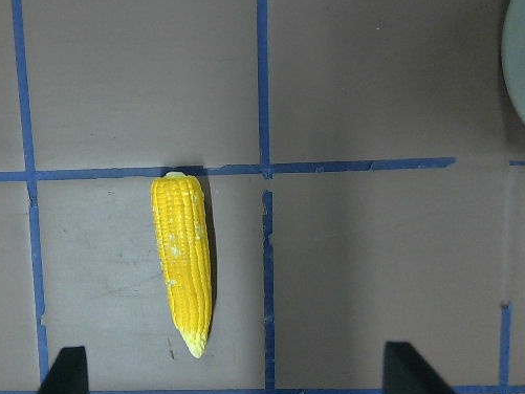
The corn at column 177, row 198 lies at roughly 45 centimeters from the camera.
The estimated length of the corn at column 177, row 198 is 18 centimeters.
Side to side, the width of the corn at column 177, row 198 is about 5 centimeters.
